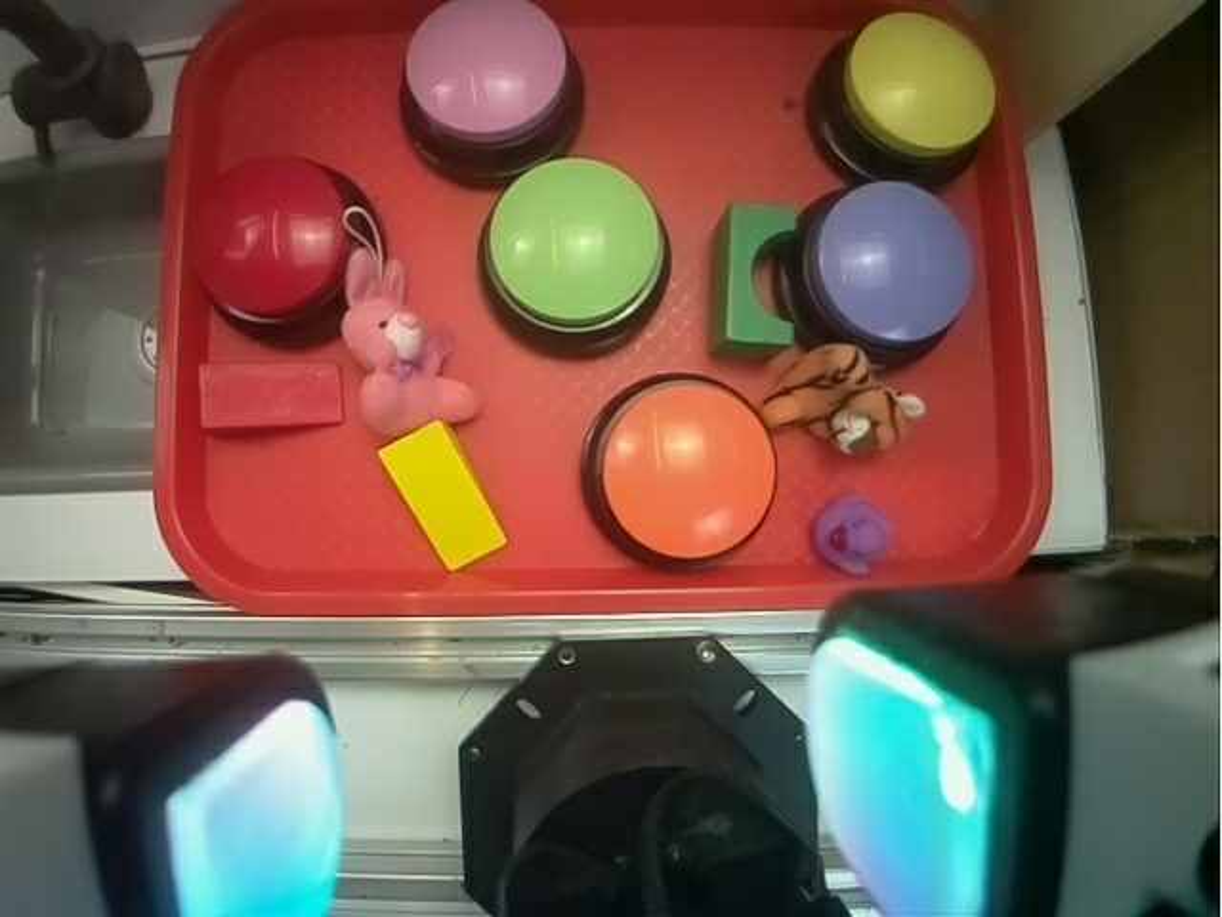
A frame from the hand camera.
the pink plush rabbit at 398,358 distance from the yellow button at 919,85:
262 millimetres
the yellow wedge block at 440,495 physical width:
31 millimetres
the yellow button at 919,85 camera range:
270 millimetres
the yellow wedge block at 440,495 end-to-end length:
63 millimetres
